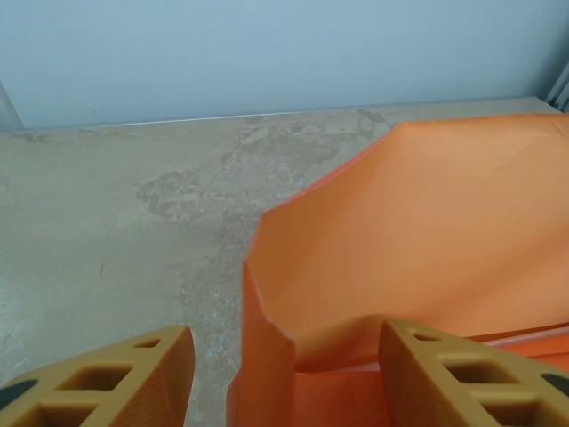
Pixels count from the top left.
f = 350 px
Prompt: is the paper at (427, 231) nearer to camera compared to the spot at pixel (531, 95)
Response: yes

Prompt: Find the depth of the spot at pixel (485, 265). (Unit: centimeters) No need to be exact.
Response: ~9 centimeters

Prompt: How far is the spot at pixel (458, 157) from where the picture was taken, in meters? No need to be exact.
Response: ~0.09 meters

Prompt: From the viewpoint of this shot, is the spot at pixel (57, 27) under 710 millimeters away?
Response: yes

